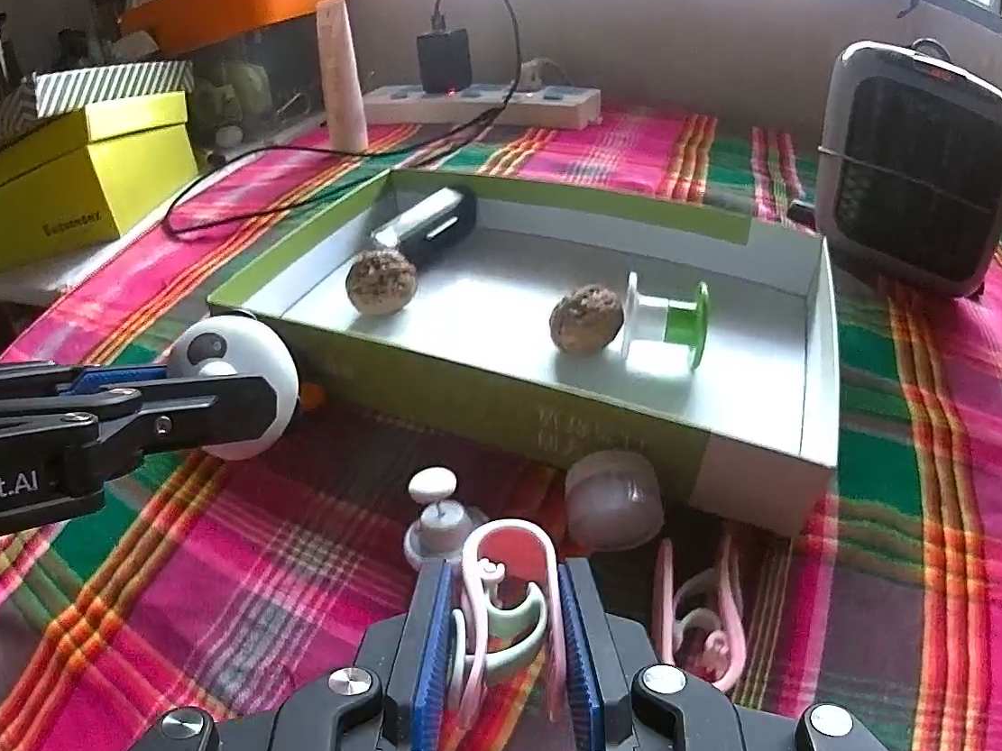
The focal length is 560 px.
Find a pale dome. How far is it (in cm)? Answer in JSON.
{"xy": [613, 499], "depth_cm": 14.4}
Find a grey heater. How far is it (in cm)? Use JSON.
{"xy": [914, 165], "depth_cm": 20.2}
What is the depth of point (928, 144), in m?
0.190
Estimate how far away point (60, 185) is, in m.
0.343
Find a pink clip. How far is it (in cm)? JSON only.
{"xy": [508, 553], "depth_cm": 12.5}
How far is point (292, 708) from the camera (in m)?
0.071
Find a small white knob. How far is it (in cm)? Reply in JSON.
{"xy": [436, 517], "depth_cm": 14.9}
